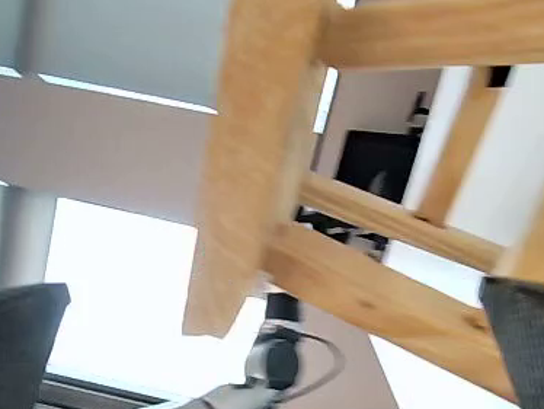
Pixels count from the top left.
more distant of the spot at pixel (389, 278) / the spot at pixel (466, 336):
the spot at pixel (389, 278)
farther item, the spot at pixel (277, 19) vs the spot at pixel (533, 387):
the spot at pixel (277, 19)
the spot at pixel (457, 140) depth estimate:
10 inches
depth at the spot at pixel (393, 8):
6 inches
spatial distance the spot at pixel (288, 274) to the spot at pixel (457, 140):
5 inches
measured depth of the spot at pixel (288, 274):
7 inches
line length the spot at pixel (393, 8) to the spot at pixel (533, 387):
5 inches
